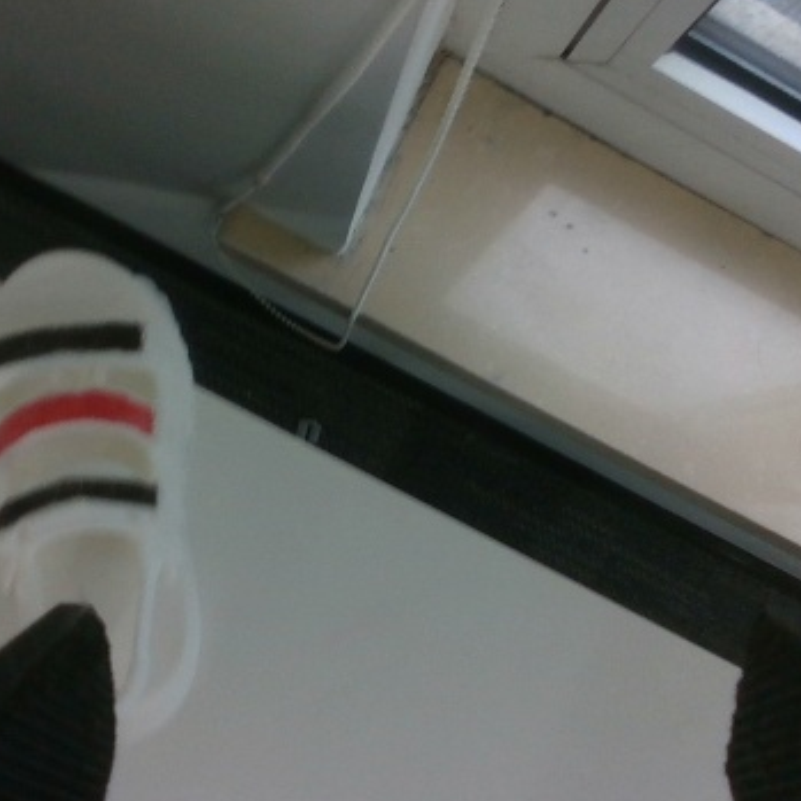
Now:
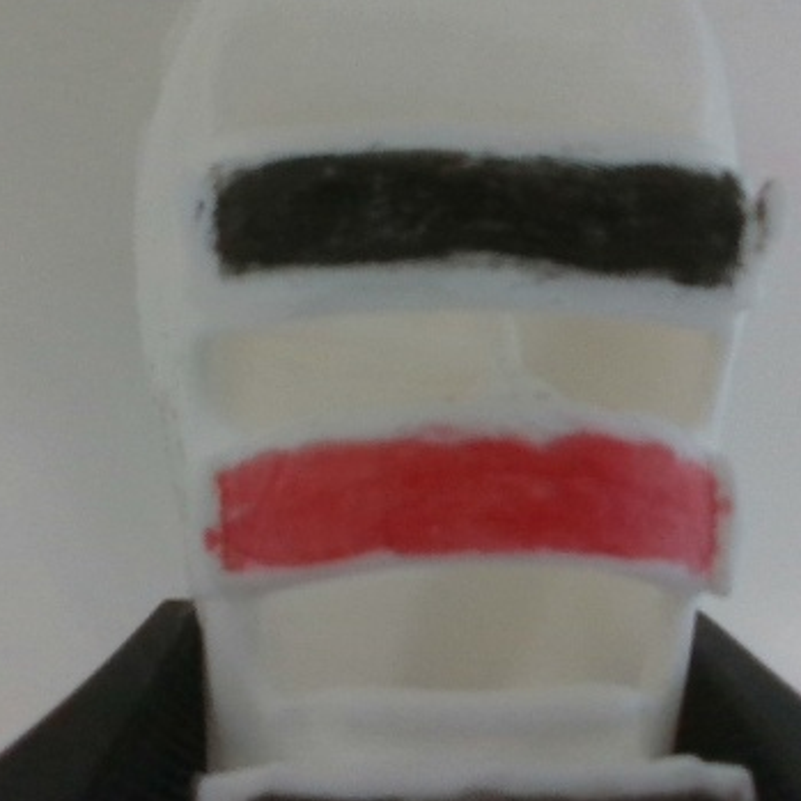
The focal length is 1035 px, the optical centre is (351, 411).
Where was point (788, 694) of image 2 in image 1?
on the gripper
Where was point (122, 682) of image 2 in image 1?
on the gripper
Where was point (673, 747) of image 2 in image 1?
on the gripper
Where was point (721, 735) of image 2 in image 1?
on the gripper
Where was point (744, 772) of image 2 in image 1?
on the gripper
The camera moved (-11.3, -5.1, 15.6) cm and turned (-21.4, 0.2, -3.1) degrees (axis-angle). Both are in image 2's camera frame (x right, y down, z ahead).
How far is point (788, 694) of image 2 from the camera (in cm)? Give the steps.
Match in image 1: it moves with the camera, so can't triangulate
Estimated depth ≈ 9.6 cm
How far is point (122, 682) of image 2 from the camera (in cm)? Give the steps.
Match in image 1: it moves with the camera, so can't triangulate
Estimated depth ≈ 9.6 cm
